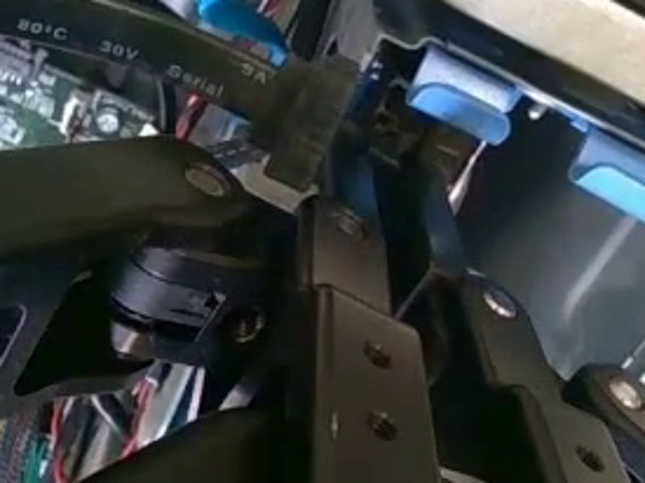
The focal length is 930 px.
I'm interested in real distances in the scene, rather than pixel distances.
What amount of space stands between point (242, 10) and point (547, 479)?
104mm

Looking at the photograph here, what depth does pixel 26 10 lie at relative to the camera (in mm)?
98

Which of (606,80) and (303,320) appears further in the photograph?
(606,80)

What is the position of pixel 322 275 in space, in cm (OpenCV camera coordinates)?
(0.0, 0.4, 10.6)

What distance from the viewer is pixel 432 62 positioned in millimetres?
142

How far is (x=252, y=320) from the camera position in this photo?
0.365ft

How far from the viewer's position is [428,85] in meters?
0.140

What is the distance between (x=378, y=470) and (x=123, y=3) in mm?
58

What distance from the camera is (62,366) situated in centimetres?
10.0

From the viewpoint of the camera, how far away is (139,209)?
100mm

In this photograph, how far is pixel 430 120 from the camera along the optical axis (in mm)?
150

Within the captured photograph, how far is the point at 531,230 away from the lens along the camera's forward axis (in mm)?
222

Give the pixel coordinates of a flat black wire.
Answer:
[57,5]

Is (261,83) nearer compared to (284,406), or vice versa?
(284,406)

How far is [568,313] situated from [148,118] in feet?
0.492

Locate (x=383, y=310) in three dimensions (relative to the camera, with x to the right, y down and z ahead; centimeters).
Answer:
(0.7, 0.8, 10.6)
